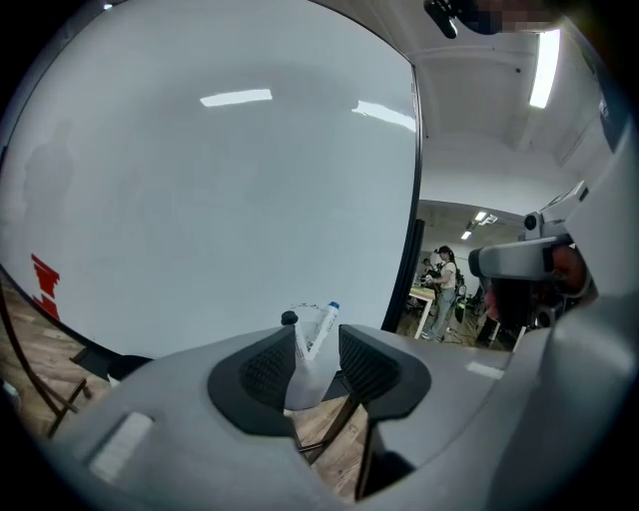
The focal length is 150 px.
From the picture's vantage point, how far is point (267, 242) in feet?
0.543

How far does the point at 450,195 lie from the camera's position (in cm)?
170.1

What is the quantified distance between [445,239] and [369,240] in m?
4.306

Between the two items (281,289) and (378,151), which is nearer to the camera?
(281,289)

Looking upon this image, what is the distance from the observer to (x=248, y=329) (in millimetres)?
167

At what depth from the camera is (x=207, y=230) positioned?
0.137 meters

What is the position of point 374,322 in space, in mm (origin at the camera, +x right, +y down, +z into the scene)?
(105, 130, 257)

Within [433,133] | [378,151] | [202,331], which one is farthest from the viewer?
[433,133]

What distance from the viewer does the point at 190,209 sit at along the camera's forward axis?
127mm

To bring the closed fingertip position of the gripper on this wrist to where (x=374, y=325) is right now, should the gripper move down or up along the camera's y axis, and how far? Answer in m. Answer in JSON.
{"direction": "down", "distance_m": 0.084}

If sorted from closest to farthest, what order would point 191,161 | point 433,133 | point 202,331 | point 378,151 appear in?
point 191,161 → point 202,331 → point 378,151 → point 433,133

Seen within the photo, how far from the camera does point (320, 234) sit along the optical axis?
0.625 feet

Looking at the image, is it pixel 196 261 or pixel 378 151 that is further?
pixel 378 151

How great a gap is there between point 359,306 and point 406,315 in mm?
3198

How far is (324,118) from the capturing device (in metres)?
0.169

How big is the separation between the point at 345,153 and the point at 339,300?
0.707ft

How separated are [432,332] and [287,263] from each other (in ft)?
10.106

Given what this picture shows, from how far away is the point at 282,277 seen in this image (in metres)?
0.178

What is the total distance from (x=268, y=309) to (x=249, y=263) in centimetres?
6.2

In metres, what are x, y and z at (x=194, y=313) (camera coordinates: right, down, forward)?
(-0.145, 0.071, 0.140)

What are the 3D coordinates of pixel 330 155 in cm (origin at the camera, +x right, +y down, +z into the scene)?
(1.7, -13.2, 18.1)

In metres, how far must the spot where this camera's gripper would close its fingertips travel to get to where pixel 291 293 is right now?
0.086

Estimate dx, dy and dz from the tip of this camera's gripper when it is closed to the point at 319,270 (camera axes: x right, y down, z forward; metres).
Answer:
(-0.007, -0.030, 0.087)

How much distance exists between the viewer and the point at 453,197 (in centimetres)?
167.1

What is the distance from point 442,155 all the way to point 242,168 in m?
2.984

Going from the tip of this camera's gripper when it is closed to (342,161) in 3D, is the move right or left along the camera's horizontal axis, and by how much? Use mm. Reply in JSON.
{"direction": "right", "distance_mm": 26}
